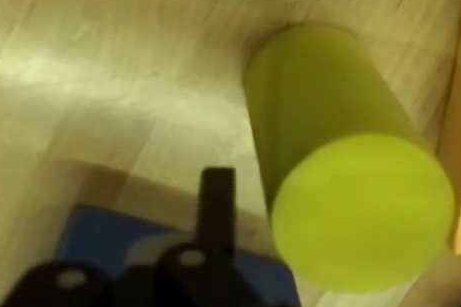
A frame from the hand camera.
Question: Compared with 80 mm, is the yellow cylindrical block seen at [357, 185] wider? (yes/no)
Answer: no

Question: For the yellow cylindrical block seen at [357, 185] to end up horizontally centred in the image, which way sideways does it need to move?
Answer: left

